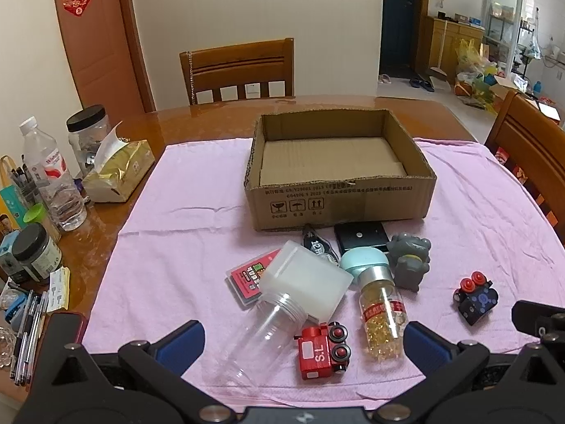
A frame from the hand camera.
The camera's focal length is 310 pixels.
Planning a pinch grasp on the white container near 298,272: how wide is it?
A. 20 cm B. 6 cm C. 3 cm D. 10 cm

B.

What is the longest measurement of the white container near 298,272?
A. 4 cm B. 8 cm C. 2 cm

B.

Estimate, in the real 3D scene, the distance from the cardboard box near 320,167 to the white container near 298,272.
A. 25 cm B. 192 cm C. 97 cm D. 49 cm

A.

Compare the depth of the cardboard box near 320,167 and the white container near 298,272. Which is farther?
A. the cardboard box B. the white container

A.

